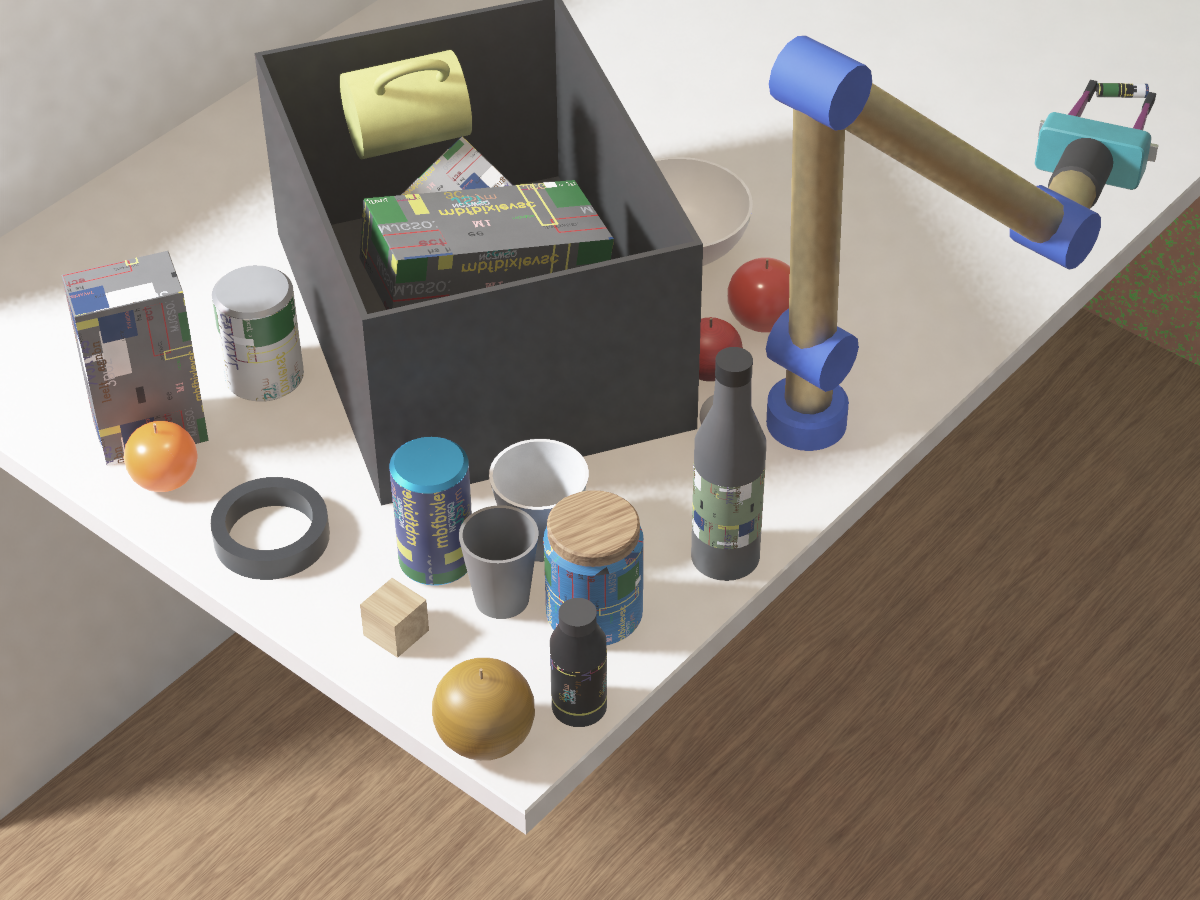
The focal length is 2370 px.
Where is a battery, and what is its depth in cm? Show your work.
Position in the image: (1122, 90)
Opposite edges: (1096, 90), (1148, 90)
Apparent size = 1148 - 1096 = 52 px
Physical size ≈ 5.2 cm
Distance from the camera = focal length × physical size / apparent size = 2370 × 5.2 / 52 = 237.0 cm
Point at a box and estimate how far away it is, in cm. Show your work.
Position in the image: (135, 349)
Opposite edges: (117, 262), (152, 421)
Apparent size = √((152 - 117)² + (421 - 262)²) = 163 px
Physical size ≈ 15.2 cm
Distance from the camera = focal length × physical size / apparent size = 2370 × 15.2 / 163 = 221.0 cm
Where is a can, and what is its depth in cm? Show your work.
Position in the image: (258, 333)
Opposite edges: (248, 266), (267, 400)
Apparent size = √((267 - 248)² + (400 - 266)²) = 135 px
Physical size ≈ 12.5 cm
Distance from the camera = focal length × physical size / apparent size = 2370 × 12.5 / 135 = 219.4 cm
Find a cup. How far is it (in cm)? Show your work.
Position in the image: (499, 558)
Opposite edges: (487, 615), (502, 505)
Apparent size = √((502 - 487)² + (615 - 505)²) = 111 px
Physical size ≈ 9.4 cm
Distance from the camera = focal length × physical size / apparent size = 2370 × 9.4 / 111 = 200.7 cm
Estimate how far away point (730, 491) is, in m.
1.969
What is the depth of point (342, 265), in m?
2.008
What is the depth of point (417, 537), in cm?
200.0
